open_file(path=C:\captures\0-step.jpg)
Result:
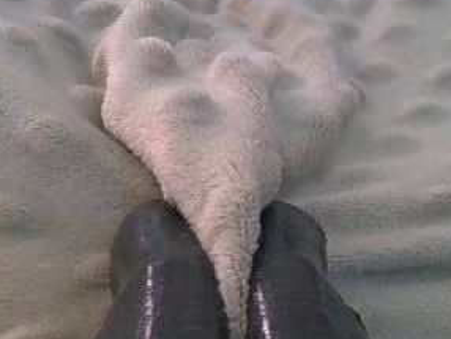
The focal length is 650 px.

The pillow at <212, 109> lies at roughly 10.8 cm from the camera.
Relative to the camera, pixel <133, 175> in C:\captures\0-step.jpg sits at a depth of 10.6 cm.
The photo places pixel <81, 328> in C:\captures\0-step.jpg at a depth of 8.8 cm.
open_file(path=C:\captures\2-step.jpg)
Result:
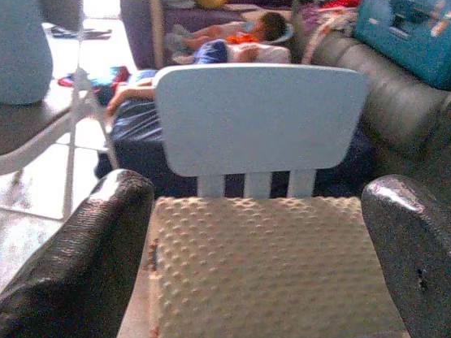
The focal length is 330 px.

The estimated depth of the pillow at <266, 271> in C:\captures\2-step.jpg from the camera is 48.7 cm.
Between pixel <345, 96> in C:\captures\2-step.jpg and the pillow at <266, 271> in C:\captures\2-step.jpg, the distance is 32.7 cm.
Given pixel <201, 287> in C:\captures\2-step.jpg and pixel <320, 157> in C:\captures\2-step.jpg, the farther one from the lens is pixel <320, 157> in C:\captures\2-step.jpg.
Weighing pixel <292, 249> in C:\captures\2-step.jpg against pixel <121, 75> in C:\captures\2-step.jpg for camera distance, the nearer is pixel <292, 249> in C:\captures\2-step.jpg.
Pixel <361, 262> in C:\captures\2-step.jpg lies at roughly 52.0 cm from the camera.
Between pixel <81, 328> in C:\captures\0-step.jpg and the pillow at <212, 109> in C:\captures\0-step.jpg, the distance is 4.2 cm.
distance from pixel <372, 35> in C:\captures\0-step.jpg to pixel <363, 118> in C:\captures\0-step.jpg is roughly 4.0 cm
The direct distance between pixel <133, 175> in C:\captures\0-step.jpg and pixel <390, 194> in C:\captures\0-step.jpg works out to 4.5 cm.
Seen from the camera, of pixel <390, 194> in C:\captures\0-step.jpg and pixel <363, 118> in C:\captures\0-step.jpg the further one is pixel <363, 118> in C:\captures\0-step.jpg.
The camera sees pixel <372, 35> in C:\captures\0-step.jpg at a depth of 17.1 cm.
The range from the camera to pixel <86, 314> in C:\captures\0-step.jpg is 9.0 cm.
